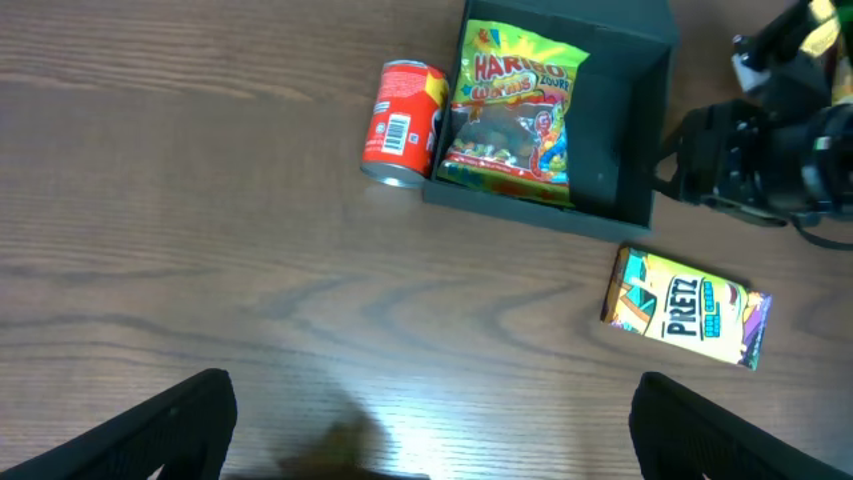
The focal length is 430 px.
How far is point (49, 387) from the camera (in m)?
0.410
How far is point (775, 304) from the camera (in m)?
0.453
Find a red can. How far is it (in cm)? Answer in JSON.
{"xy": [413, 86], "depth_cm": 39.6}
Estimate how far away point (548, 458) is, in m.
0.423
